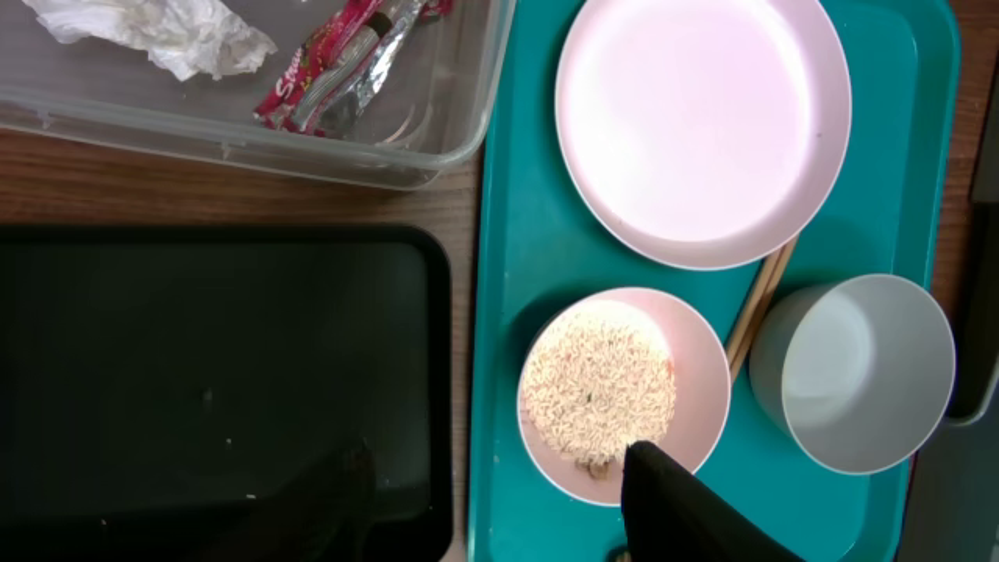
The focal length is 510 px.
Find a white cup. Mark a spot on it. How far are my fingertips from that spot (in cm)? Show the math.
Where the fingertips would meet: at (496, 462), depth: about 9.5 cm
White cup: at (851, 358), depth: about 34.3 cm
Forward = object depth - fingertip depth = 34.3 - 9.5 = 24.8 cm
Right of the fingertips: about 23.9 cm
Down from the fingertips: about 1.8 cm
Total distance = sqrt(forward^2 + right^2 + down^2) = sqrt(24.8^2 + 23.9^2 + 1.8^2) = 34.5 cm
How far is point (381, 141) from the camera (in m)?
0.280
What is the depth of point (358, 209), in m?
0.284
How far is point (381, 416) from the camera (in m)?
0.295
